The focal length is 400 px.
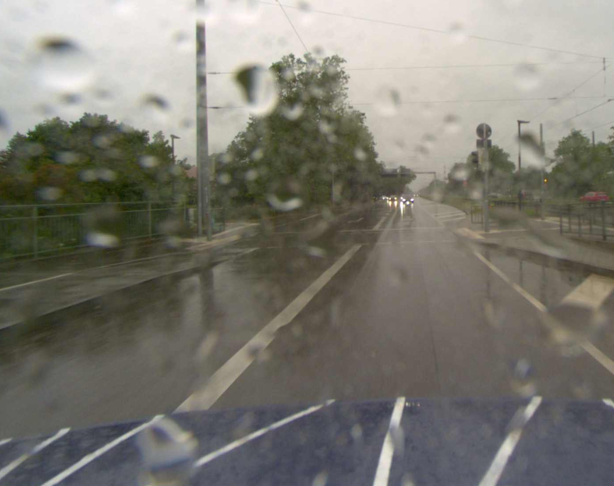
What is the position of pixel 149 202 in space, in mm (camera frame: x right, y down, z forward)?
(-5480, -1576, 16552)

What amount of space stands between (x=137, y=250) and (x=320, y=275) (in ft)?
26.5

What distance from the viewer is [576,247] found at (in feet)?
30.3

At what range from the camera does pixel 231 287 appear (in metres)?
8.46

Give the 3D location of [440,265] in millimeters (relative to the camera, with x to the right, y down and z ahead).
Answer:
(3086, 529, 8874)

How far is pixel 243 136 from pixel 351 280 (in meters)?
72.0

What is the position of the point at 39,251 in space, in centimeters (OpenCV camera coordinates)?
(-637, 11, 1201)

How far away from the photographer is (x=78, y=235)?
1396 centimetres

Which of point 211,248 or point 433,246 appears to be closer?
point 433,246

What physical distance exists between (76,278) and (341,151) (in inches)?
968

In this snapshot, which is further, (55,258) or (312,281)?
(55,258)

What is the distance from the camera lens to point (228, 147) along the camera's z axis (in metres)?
76.3

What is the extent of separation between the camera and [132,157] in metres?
17.3

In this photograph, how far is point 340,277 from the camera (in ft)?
27.7

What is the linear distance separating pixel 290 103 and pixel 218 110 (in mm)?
12932

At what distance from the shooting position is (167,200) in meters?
17.6

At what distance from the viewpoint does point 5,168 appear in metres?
13.3

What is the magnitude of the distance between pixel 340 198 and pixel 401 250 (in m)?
48.2

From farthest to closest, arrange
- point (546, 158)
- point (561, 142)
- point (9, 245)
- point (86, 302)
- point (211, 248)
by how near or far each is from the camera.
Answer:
1. point (561, 142)
2. point (546, 158)
3. point (211, 248)
4. point (9, 245)
5. point (86, 302)

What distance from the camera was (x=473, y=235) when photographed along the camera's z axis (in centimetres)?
1375

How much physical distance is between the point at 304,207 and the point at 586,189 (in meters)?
58.3

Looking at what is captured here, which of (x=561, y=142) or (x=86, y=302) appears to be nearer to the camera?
(x=86, y=302)

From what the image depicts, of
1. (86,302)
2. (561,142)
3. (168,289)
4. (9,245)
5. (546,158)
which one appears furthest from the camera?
(561,142)
